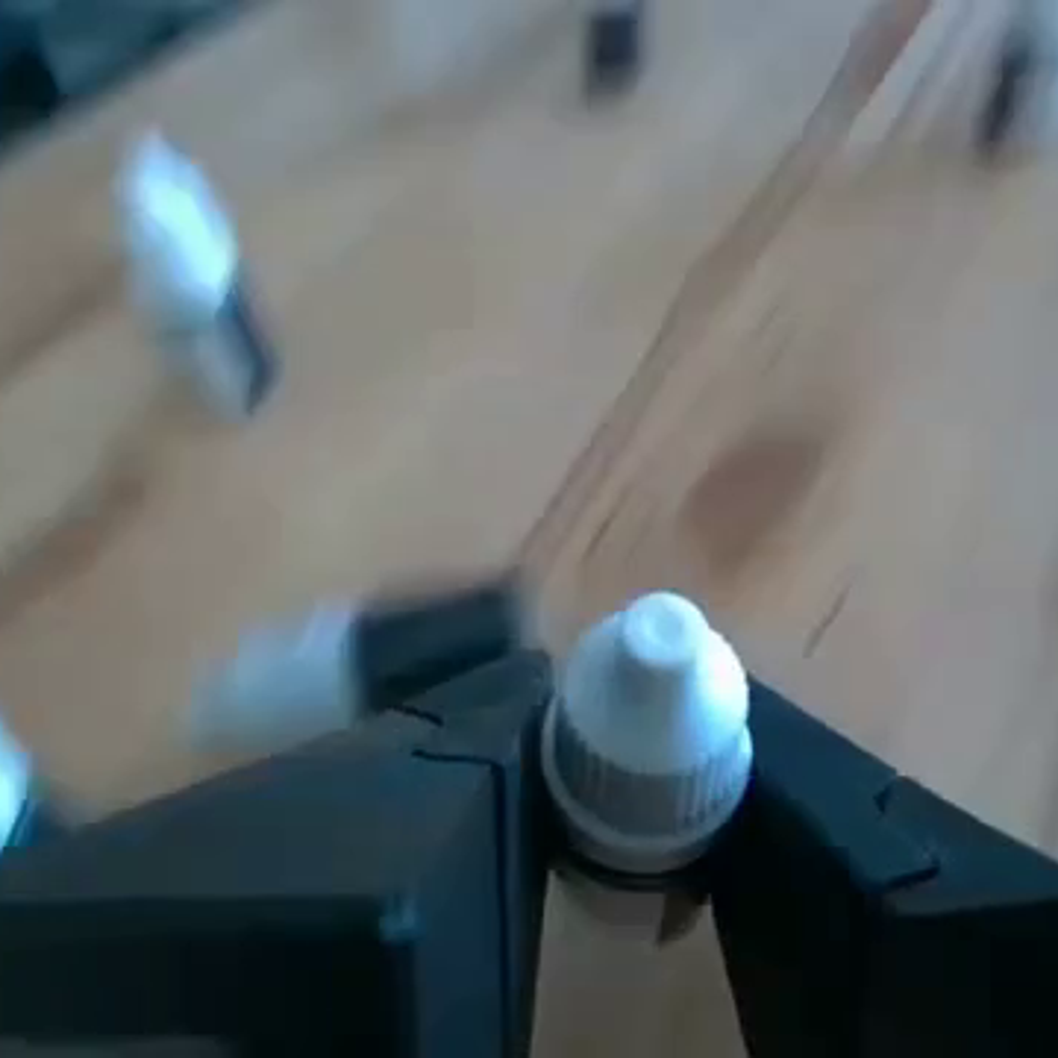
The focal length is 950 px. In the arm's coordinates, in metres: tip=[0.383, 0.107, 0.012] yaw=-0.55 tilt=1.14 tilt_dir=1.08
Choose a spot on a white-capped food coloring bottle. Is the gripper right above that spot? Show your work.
White-capped food coloring bottle: at (653, 721)
Where the gripper would land: (643, 808)
Error right in the picture ≈ 0.002 m
Error up in the picture ≈ -0.020 m, ignoring height (the point only appears above the landing spot because of the viewpoint)
Picture right, in the arm's axes = (cos(yaw), sin(yaw)) = (cos(-0.55), sin(-0.55)) = (0.853, -0.523)
Picture up, in the arm's axes = (-sin(yaw), cos(yaw)) = (0.523, 0.853)
Move = error right × picture right + error up × picture up = 0.002 × (0.853, -0.523) + (-0.020) × (0.523, 0.853) = (-0.009, -0.018) m
Target = tip + move = (0.383, 0.107) + (-0.009, -0.018) = (0.374, 0.089) m
Length of the move = √((-0.009)² + (-0.018)²) = 0.02012 m
Lined up (within 0.02 m)? 0.02012 ≥ 0.02, so no
